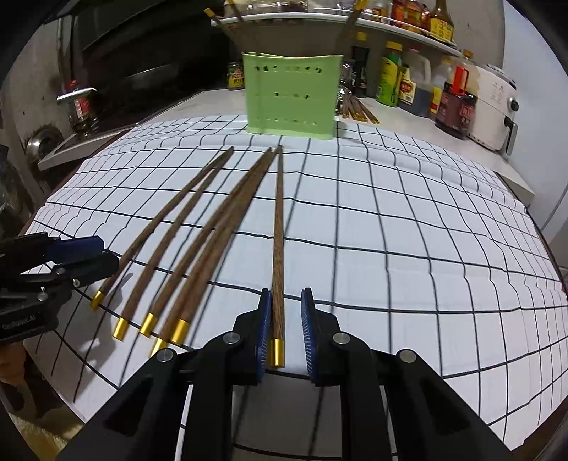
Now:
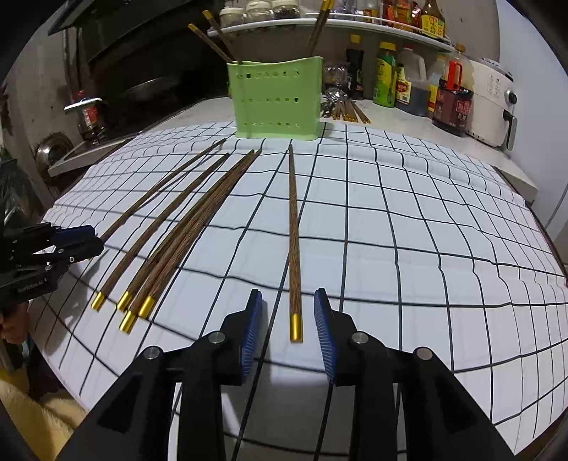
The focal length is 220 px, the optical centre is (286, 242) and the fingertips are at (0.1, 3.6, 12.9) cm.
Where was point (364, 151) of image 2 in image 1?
[381, 155]
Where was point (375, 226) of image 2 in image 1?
[402, 235]
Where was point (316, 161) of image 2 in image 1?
[340, 163]
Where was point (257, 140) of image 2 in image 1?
[273, 137]
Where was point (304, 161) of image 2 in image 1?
[327, 163]
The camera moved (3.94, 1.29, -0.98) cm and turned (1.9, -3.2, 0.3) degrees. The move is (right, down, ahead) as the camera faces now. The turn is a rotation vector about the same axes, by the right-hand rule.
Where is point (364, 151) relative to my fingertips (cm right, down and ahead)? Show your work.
In image 1: (381, 155)
Lens distortion: too large to triangulate
Depth by eye ≈ 26.2 cm
Right of the camera ≈ 10.3 cm
Down from the camera ≈ -12.1 cm
From the fingertips = (right, down, depth) − fingertips = (10.3, -12.1, 26.2) − (0.1, 3.6, 12.9) = (10.2, -15.7, 13.3) cm
Between the fingers? no
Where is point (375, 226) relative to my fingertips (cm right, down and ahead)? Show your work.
In image 1: (402, 235)
Lens distortion: too large to triangulate
Depth by eye ≈ 17.4 cm
Right of the camera ≈ 7.5 cm
Down from the camera ≈ -1.4 cm
From the fingertips = (right, down, depth) − fingertips = (7.5, -1.4, 17.4) − (0.1, 3.6, 12.9) = (7.4, -5.0, 4.5) cm
Between the fingers? no
